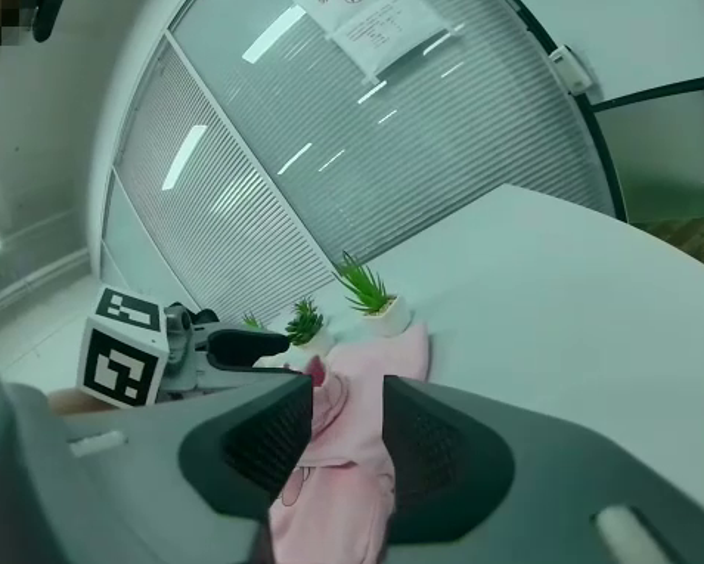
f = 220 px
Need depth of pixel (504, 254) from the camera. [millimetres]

Approximately 291 mm.

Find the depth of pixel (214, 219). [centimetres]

Pixel (214, 219) sits about 99.8 cm away.

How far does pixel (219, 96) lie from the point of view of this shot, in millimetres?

699 mm or so.

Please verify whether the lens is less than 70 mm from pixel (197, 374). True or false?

False.

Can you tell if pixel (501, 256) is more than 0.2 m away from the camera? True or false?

True.

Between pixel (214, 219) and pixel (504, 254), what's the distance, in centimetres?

Just about 119.2 cm.

